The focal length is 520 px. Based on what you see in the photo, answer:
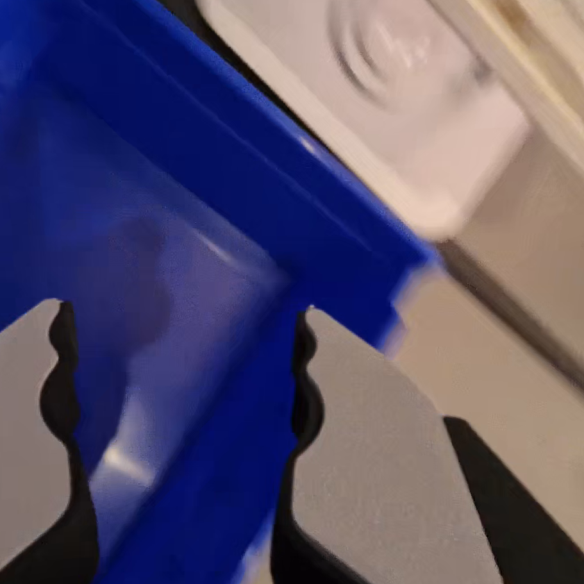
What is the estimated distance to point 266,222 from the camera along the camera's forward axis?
0.960 ft

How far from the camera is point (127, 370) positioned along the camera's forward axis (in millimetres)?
283

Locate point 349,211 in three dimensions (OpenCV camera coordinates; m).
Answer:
(0.023, -0.035, 0.251)

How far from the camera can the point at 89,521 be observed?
0.066 m

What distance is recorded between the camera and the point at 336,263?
29.7 centimetres

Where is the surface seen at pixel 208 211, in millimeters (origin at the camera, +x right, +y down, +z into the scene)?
(-52, -46, 310)

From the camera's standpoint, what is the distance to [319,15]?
0.345 metres

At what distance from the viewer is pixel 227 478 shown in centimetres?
25.3

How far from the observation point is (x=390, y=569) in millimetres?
66

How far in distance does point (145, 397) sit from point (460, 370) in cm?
22.4

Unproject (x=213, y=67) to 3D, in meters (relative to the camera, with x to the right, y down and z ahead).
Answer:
(-0.033, -0.086, 0.210)

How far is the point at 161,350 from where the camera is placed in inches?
11.52

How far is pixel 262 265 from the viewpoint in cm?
32.4

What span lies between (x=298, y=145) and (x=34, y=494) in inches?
7.35
